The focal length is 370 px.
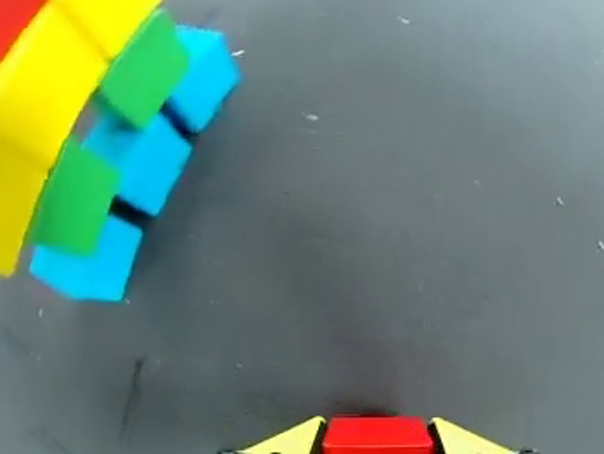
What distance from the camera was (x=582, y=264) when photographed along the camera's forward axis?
4.47 inches

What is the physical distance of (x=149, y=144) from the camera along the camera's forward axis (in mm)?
119

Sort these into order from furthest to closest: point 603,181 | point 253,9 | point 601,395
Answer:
point 253,9 > point 603,181 > point 601,395

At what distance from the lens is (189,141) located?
0.145 meters

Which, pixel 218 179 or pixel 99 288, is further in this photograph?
pixel 218 179

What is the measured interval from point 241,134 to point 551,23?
0.172 metres

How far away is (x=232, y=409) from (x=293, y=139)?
0.103 m

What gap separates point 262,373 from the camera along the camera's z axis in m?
0.121

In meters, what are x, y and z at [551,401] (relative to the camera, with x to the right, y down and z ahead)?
(0.093, 0.065, 0.103)

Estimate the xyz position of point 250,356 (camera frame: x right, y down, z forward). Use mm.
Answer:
(-20, 45, 123)

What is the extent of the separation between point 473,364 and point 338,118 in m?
0.106

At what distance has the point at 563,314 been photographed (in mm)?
110

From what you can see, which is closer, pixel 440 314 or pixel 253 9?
pixel 440 314

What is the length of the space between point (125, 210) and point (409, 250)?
11.5 centimetres

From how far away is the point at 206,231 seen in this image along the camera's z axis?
135 millimetres

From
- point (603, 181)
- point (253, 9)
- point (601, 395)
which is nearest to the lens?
point (601, 395)

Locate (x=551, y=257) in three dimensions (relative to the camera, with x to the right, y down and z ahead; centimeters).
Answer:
(9.5, 0.9, 11.6)

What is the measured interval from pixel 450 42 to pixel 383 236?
0.099 m

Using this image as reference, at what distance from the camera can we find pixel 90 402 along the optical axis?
0.128 meters

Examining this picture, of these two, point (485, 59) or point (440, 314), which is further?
point (485, 59)

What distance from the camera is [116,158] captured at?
11.3 centimetres

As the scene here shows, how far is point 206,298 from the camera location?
130 millimetres

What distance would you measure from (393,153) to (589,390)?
4.93 inches
